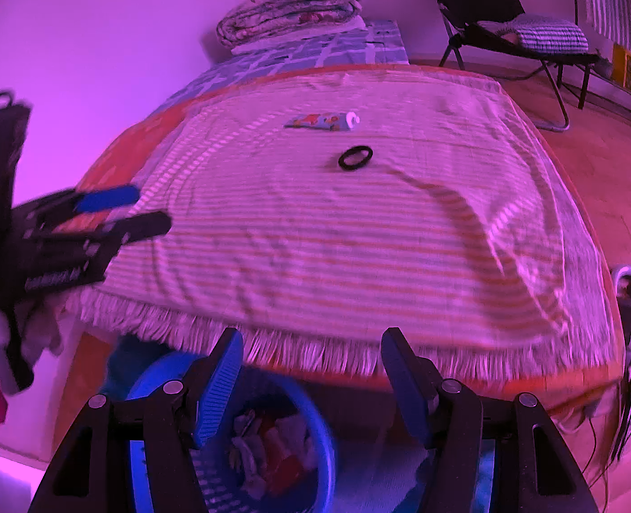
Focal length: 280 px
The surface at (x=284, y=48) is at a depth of 94.3 cm.
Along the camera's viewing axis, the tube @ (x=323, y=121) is 33.0 cm out.
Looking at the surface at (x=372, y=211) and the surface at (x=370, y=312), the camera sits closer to the surface at (x=370, y=312).
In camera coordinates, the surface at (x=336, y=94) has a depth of 39.4 cm.
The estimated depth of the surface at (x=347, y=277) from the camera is 20.7 cm.
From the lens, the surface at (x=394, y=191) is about 24.4 cm away.
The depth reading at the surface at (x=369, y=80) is 40.9 cm.
